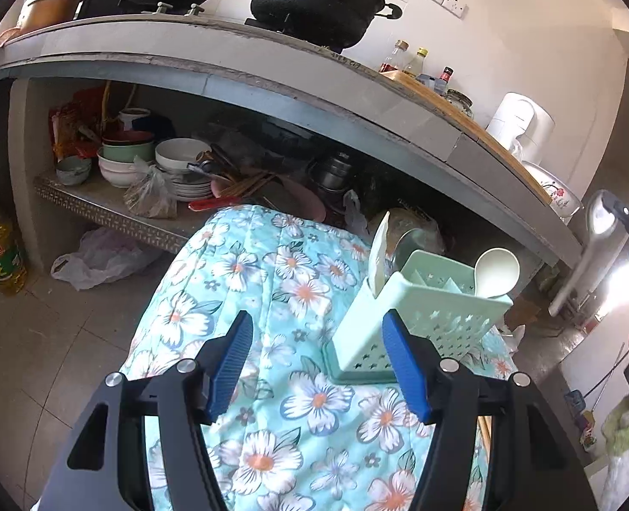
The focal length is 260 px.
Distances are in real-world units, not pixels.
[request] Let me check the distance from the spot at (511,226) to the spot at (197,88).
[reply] 638 millimeters
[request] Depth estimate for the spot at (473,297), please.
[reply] 212 millimeters
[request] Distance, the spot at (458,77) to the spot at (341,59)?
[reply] 755 millimeters
